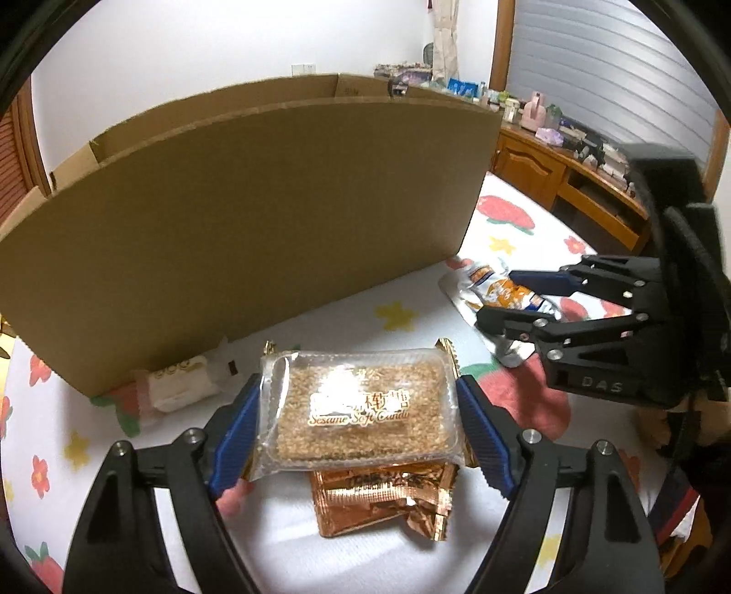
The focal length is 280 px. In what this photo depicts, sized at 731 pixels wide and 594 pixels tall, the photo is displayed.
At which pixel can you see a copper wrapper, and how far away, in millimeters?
(379, 495), 91 millimeters

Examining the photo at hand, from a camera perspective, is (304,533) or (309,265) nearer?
(304,533)

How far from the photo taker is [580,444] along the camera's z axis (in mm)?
117

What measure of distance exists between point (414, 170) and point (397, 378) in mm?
101

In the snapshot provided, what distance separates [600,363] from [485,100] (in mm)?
1874

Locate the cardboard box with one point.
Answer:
(256, 219)

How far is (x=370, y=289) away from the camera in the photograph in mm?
189

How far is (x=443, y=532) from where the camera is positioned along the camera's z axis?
0.083 meters

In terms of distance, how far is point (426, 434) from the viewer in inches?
3.72

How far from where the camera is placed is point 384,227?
0.152 metres

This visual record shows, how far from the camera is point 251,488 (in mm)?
103

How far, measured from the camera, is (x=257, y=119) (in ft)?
0.248

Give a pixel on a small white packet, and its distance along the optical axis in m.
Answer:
(176,390), 0.118 m

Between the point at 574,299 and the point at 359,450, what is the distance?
22.4cm

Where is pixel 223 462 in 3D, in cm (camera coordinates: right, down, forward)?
(-3.9, 4.4, 6.1)

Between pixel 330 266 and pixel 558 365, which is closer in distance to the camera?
pixel 558 365

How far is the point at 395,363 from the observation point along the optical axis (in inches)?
4.53

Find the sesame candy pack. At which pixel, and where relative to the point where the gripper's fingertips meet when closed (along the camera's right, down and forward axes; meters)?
(358, 406), offset (-0.001, 0.004, -0.031)

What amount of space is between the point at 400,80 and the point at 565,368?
2085 millimetres

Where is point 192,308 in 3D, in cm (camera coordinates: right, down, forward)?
(-8.4, 0.3, 11.9)
